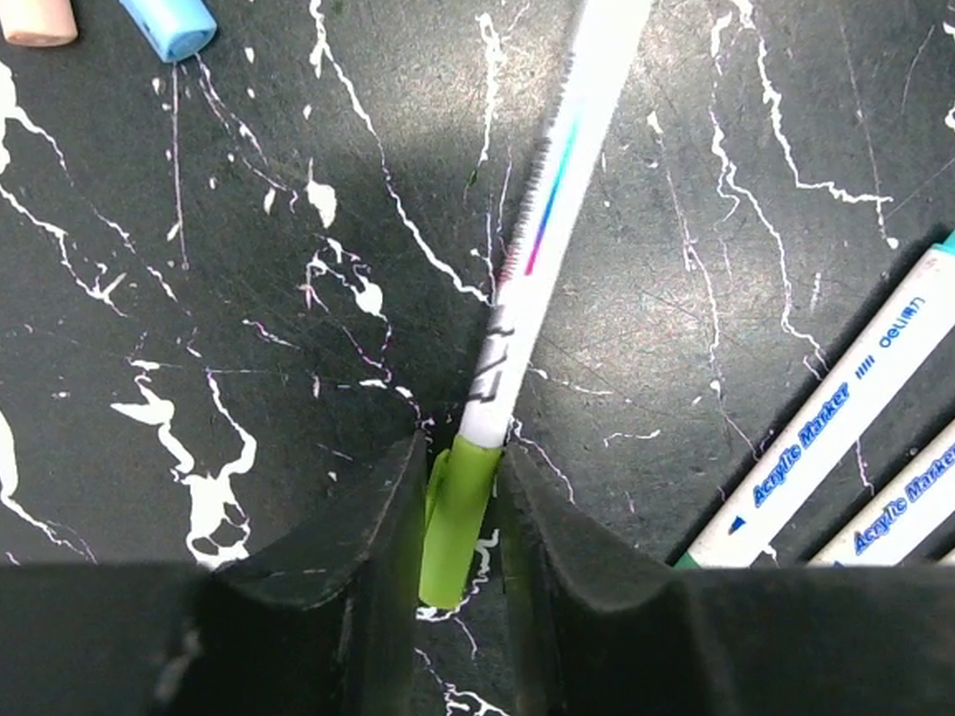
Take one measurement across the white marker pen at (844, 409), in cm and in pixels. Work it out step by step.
Actual span ≈ 1.3 cm
Opposite edges: (818, 387), (866, 428)
Span in pixels = √((866 − 818)² + (428 − 387)²) = 63 px
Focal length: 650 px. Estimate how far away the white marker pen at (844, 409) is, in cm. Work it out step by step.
Distance from the camera = focal length × actual span / span in pixels = 650 × 1.3 / 63 = 13.4 cm
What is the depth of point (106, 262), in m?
0.14
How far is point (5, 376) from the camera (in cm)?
14.3
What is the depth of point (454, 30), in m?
0.12
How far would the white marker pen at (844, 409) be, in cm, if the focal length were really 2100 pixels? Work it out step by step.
Distance from the camera = focal length × actual span / span in pixels = 2100 × 1.3 / 63 = 43.3 cm
